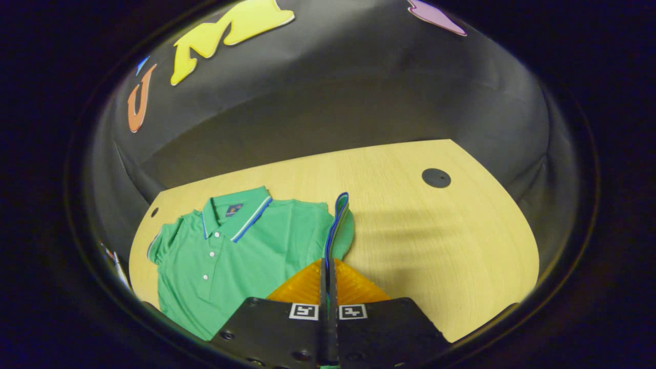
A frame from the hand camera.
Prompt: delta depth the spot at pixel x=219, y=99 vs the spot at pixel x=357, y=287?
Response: approximately 13.1 cm

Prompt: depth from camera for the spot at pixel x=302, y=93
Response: approximately 23.3 cm

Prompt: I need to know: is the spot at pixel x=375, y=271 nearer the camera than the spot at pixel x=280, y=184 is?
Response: yes

